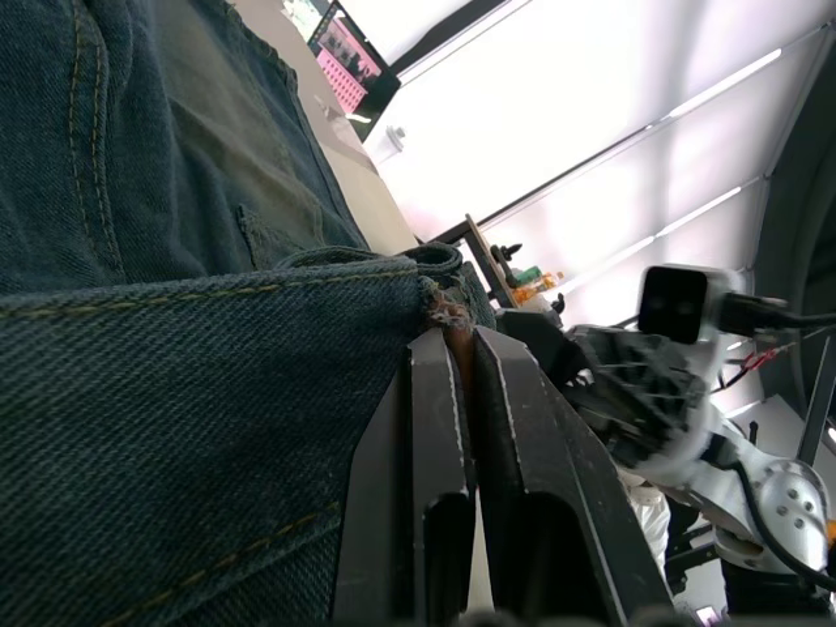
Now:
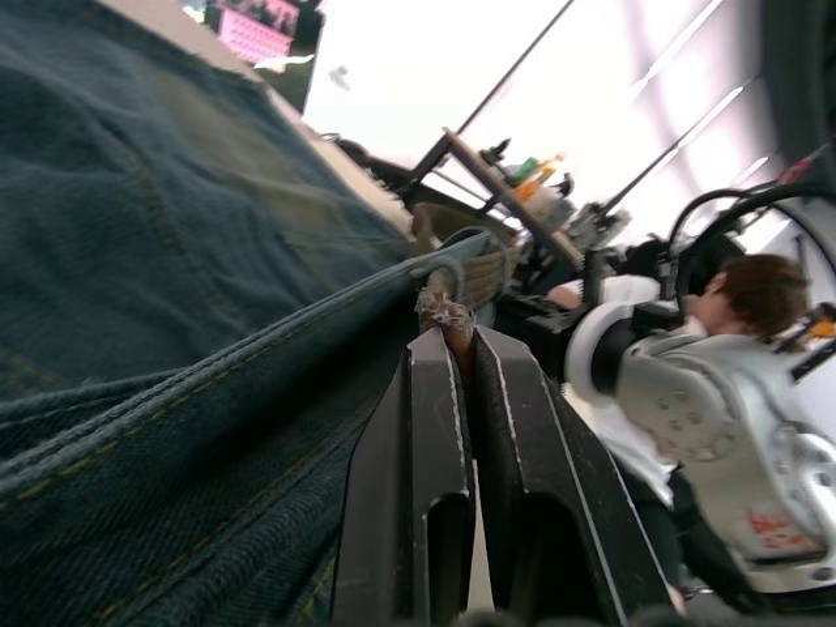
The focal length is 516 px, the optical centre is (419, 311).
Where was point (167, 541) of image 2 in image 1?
on the gripper
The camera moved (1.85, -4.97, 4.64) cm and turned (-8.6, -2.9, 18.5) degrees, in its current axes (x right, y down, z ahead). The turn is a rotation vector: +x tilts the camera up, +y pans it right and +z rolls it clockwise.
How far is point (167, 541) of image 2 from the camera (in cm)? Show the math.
Match in image 1: it moves with the camera, so can't triangulate
Depth by eye: about 9.7 cm
